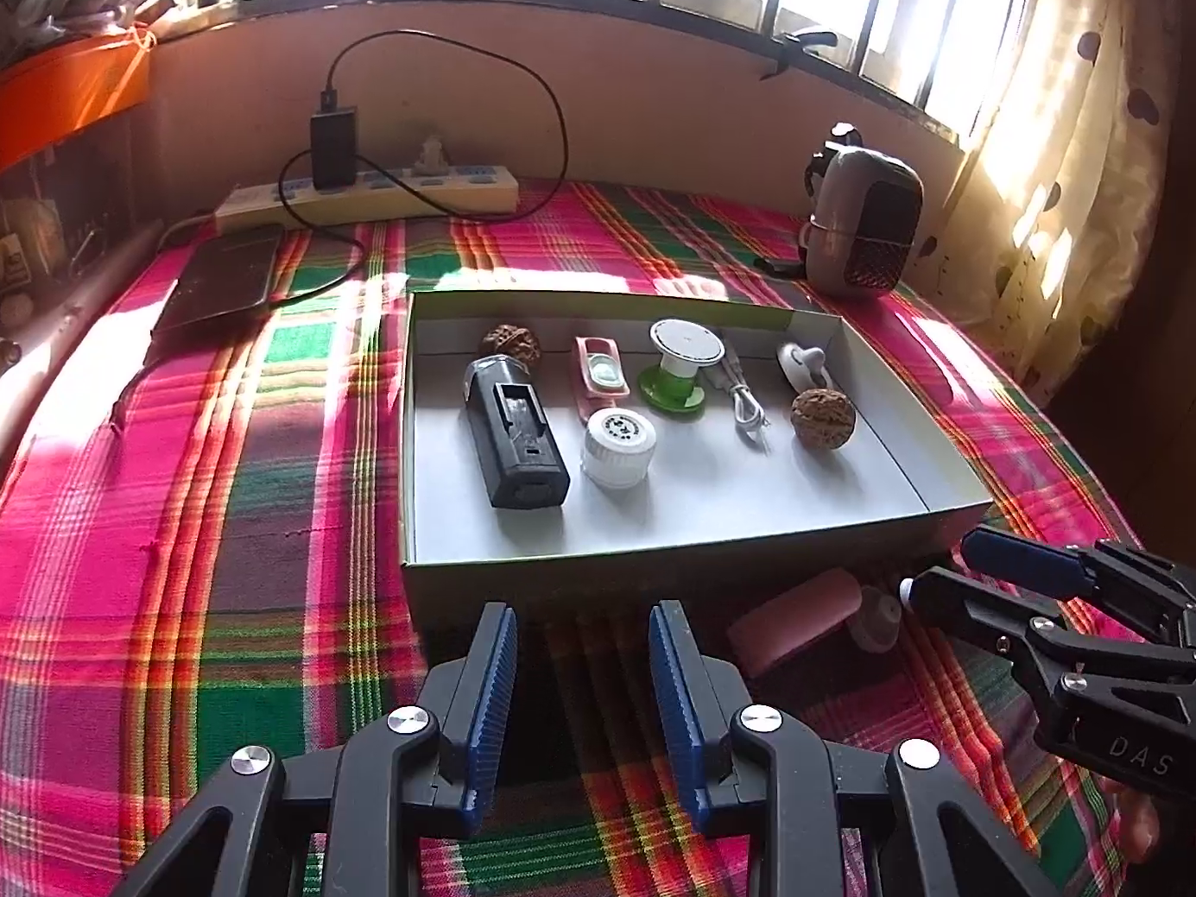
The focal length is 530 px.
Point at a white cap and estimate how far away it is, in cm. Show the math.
Pixel: (621, 439)
Endpoints: (608, 487), (627, 409)
Apparent size = √((627 - 608)² + (487 - 409)²) = 80 px
True size ≈ 3.1 cm
Depth = focal length × true size / apparent size = 530 × 3.1 / 80 = 20.5 cm
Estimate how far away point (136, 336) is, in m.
0.228
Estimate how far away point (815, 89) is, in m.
0.458
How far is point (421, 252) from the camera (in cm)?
32.9
